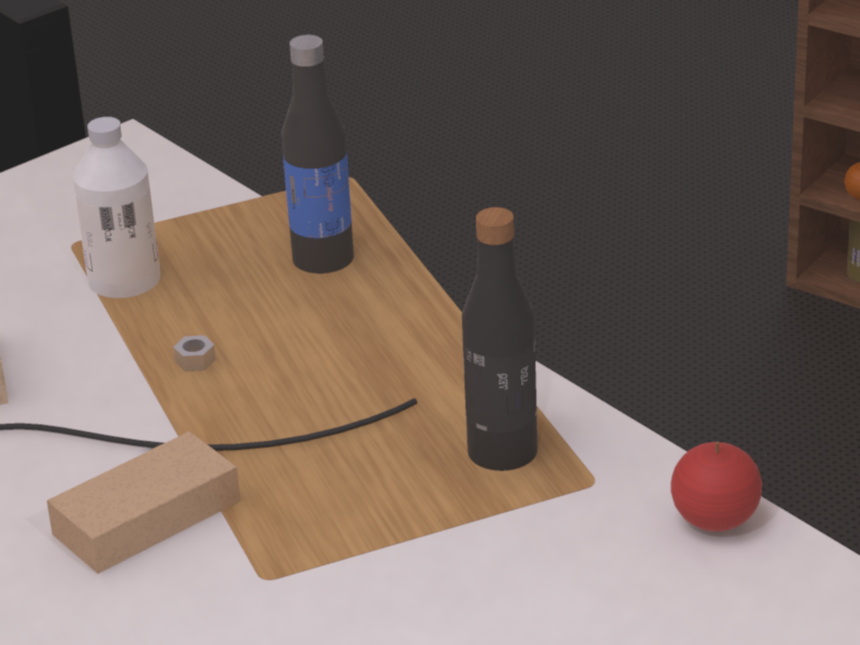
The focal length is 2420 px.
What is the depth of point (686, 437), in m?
3.61
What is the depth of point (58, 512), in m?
1.96
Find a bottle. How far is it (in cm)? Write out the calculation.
Pixel: (115, 215)
Edges: (102, 118), (126, 297)
Apparent size = sqrt((126 - 102)^2 + (297 - 118)^2) = 181 px
Physical size ≈ 17.5 cm
Depth = focal length * physical size / apparent size = 2420 * 17.5 / 181 = 234.0 cm
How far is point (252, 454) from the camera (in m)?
2.07
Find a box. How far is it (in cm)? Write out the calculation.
Pixel: (144, 501)
Edges: (61, 542), (227, 459)
Apparent size = sqrt((227 - 61)^2 + (542 - 459)^2) = 186 px
Physical size ≈ 15.1 cm
Depth = focal length * physical size / apparent size = 2420 * 15.1 / 186 = 196.5 cm
